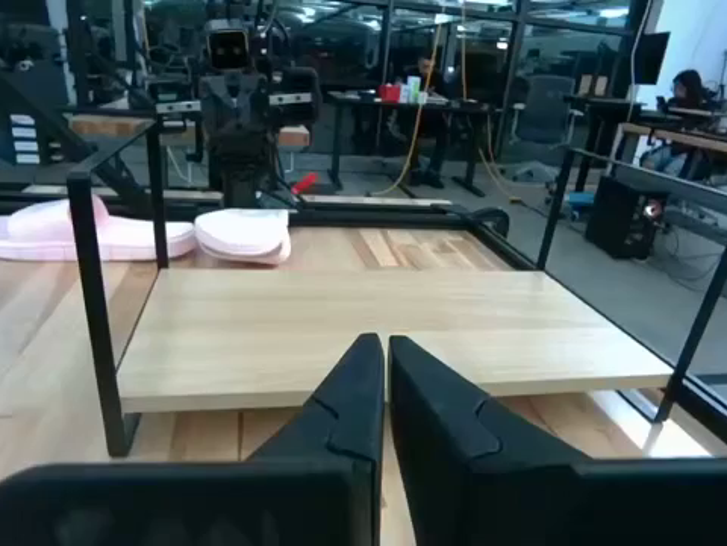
sensor-to-spot at x=106, y=288 distance (cm):
51.3
sensor-to-spot at x=327, y=345 distance (cm):
37.2
distance camera to the spot at x=547, y=147 (cm):
490.1
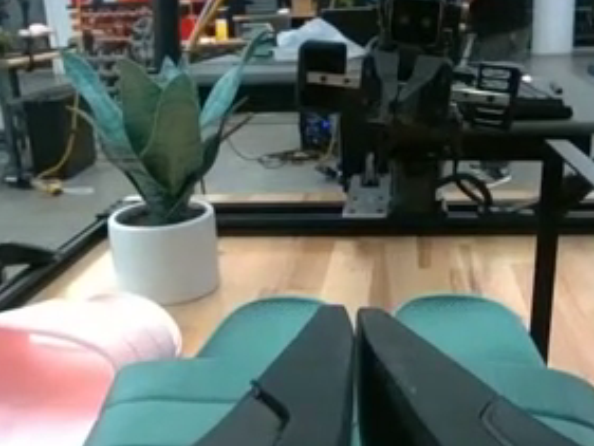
sensor-to-spot at x=396, y=60 distance (cm):
55.7
sensor-to-spot at x=499, y=322 distance (cm):
37.2
distance camera to the spot at x=476, y=335 (cm):
36.1
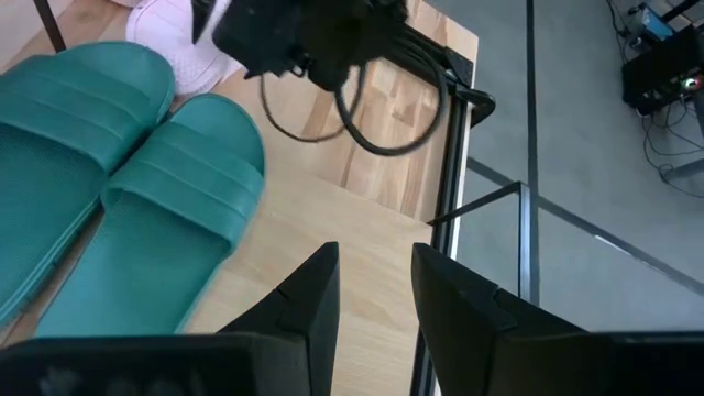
sensor-to-spot at x=254, y=173 distance (cm):
29.8
sensor-to-spot at x=36, y=229 distance (cm):
24.4
distance camera to the spot at x=641, y=98 (cm):
271.3
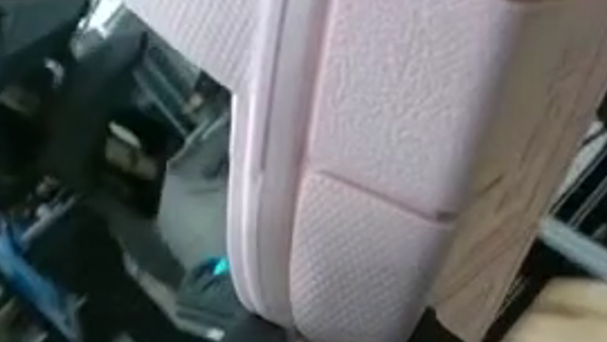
sensor-to-spot at x=542, y=302 distance (cm):
89.8
sensor-to-spot at x=493, y=23 distance (cm):
7.1
distance camera to the spot at x=340, y=192 (cm):
8.2
